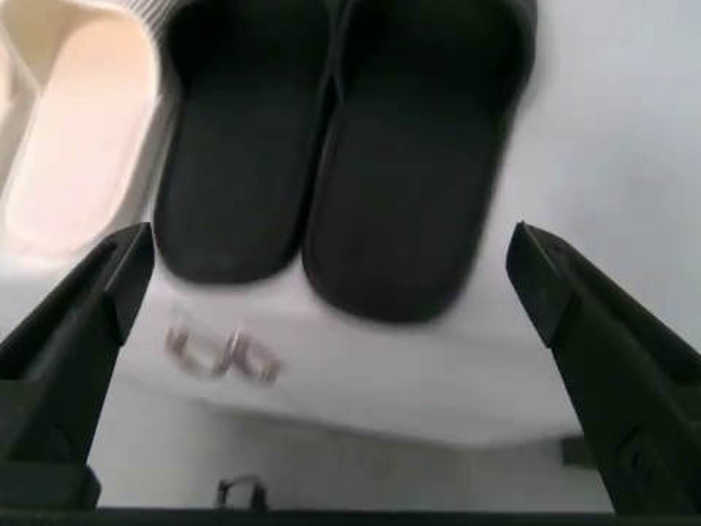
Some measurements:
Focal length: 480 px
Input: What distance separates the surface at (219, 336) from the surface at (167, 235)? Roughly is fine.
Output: Straight line: 4 in.
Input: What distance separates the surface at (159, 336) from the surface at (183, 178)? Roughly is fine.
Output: Straight line: 5 in.
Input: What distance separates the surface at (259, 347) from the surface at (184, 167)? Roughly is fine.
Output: Straight line: 5 in.
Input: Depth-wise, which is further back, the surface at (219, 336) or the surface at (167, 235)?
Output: The surface at (219, 336) is further away.
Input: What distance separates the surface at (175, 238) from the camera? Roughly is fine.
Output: 10 in from the camera.
